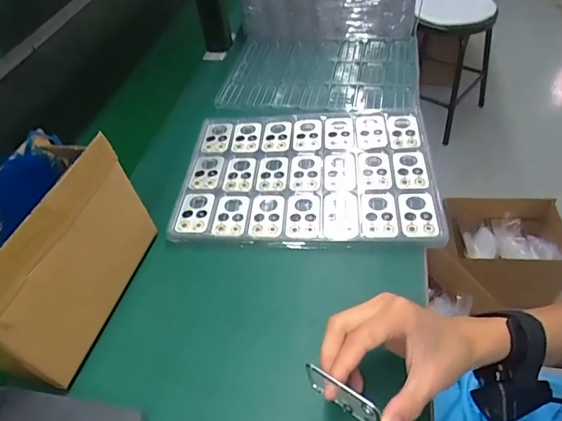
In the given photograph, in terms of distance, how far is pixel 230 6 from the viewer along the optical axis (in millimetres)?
775

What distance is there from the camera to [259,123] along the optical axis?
1.999ft

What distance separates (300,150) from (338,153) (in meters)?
0.052

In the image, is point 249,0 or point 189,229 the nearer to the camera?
point 189,229

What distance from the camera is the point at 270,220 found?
49.7cm

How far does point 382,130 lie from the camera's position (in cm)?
57.5

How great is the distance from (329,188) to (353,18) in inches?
16.36

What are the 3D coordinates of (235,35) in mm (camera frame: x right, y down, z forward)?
(-89, -340, 821)

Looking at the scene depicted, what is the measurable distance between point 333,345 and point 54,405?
9.39 inches

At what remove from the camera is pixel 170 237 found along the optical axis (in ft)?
1.592

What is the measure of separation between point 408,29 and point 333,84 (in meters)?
0.189

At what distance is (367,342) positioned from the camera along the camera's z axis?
0.308m

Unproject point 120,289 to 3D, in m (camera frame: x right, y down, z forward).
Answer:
(-0.171, 0.084, 0.449)

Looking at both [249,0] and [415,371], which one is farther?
[249,0]

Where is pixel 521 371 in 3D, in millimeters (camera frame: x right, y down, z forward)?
(203, 136, 358)

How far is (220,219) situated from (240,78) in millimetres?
319

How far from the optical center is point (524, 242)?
1.187 meters

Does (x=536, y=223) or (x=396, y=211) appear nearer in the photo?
(x=396, y=211)

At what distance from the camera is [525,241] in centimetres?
119.8

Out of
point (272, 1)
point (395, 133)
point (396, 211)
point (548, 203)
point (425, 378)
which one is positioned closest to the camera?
point (425, 378)

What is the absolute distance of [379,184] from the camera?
20.61 inches

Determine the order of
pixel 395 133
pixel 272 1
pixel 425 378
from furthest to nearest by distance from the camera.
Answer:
pixel 272 1
pixel 395 133
pixel 425 378

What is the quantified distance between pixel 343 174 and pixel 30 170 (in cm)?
34.7
